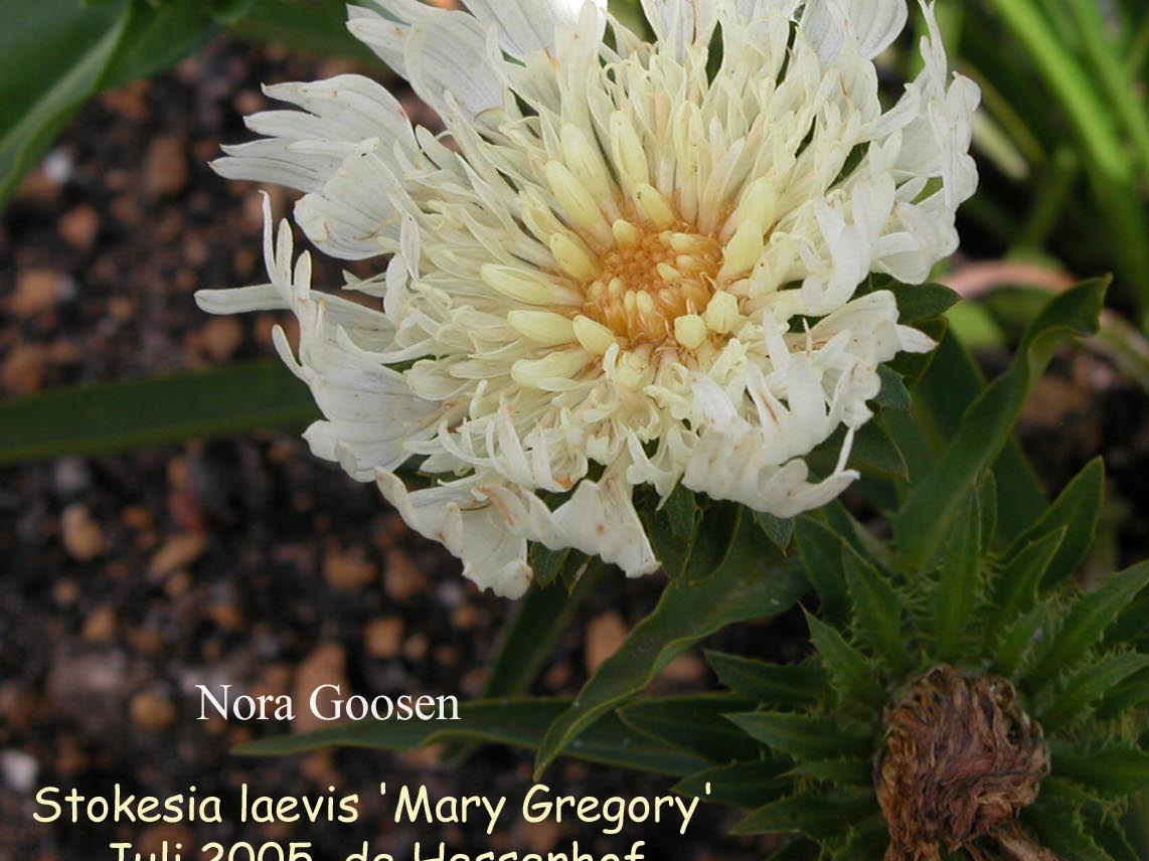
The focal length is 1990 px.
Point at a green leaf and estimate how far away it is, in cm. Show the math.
Location: (496, 732)
Edges: (233, 749), (706, 762)
Span in pixels = sqrt((706 - 233)**2 + (762 - 749)**2) = 473 px
Real span ~ 4.5 cm
Depth = focal length * real span / span in pixels = 1990 * 4.5 / 473 = 18.9 cm
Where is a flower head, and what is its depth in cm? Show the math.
Location: (613, 227)
Edges: (310, 444), (923, 5)
Span in pixels = sqrt((923 - 310)**2 + (444 - 5)**2) = 754 px
Real span ~ 6.6 cm
Depth = focal length * real span / span in pixels = 1990 * 6.6 / 754 = 17.4 cm
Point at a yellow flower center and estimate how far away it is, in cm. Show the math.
Location: (654, 283)
Edges: (591, 318), (719, 244)
Span in pixels = sqrt((719 - 591)**2 + (318 - 244)**2) = 148 px
Real span ~ 1.3 cm
Depth = focal length * real span / span in pixels = 1990 * 1.3 / 148 = 17.5 cm
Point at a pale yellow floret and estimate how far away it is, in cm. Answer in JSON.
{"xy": [527, 286], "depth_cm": 17.7}
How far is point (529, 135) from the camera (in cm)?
18.3
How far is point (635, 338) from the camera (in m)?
0.178
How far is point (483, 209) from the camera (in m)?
0.181
